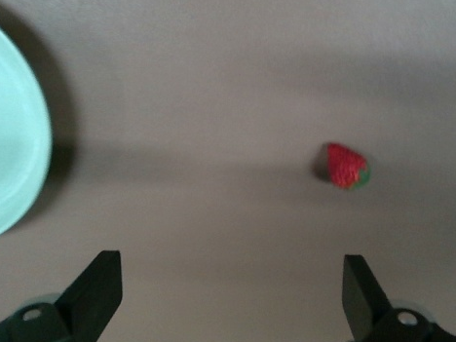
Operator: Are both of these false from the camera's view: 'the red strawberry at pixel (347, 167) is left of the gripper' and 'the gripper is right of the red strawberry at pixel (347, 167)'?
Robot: yes
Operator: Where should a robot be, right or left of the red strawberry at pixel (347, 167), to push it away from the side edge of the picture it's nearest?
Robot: right
